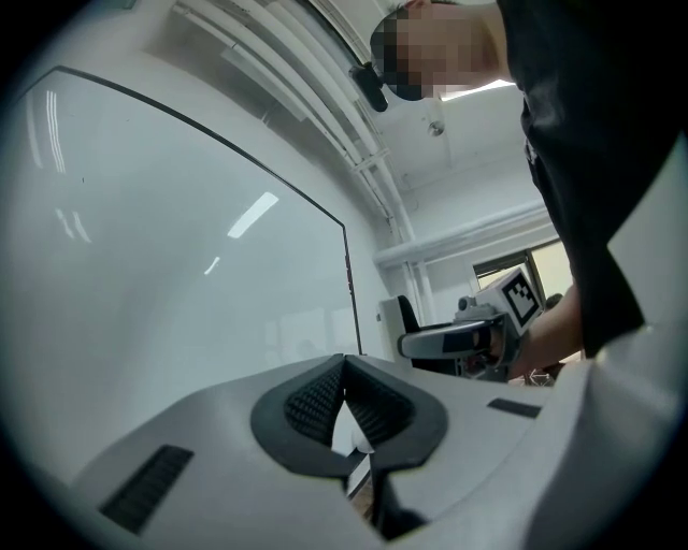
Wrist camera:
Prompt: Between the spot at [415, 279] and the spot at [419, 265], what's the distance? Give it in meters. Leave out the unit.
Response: 0.197

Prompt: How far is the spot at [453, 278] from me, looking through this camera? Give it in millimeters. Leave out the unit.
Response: 1959

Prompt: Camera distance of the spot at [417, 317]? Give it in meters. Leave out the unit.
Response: 1.880

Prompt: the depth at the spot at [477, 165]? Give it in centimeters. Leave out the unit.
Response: 186.6

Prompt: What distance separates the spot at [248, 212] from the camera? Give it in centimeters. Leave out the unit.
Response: 34.4

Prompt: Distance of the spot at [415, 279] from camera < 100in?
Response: Yes.

